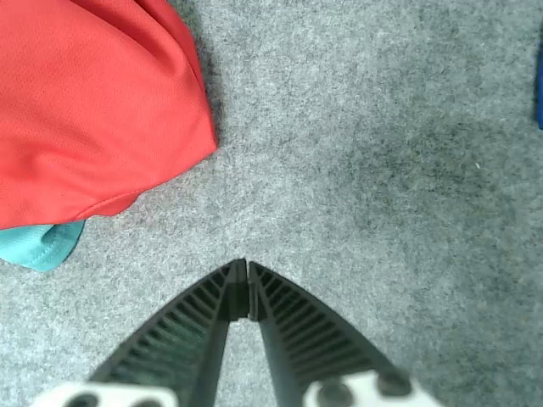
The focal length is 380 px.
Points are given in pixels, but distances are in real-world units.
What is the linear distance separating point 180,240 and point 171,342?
0.144 metres

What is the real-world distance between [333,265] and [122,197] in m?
0.124

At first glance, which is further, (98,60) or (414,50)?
(414,50)

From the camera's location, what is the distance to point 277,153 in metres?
0.219

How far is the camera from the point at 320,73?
215 millimetres

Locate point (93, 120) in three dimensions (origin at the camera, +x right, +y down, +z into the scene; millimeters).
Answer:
(-83, -40, 182)

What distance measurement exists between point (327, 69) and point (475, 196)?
10.6cm

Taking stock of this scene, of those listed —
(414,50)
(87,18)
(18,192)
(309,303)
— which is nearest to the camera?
(309,303)

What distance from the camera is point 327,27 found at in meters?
0.215

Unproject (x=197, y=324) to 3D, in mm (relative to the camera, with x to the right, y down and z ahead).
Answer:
(-18, 29, 93)

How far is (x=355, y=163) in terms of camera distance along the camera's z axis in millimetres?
213

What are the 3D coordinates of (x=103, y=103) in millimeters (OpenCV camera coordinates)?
(-78, -47, 180)

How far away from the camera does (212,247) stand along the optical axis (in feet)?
0.736

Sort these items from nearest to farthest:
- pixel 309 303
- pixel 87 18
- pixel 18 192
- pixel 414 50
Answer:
1. pixel 309 303
2. pixel 87 18
3. pixel 18 192
4. pixel 414 50

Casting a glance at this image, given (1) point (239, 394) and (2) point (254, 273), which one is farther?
(1) point (239, 394)

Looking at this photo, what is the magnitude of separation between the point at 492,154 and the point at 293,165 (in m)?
0.106

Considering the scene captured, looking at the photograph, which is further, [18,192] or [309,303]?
[18,192]

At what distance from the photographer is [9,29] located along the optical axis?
0.156 m

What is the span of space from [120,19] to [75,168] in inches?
2.94

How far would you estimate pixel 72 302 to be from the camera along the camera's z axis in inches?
9.37

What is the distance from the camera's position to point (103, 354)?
0.774ft

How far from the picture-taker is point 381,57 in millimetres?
211

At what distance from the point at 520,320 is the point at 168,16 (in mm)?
244
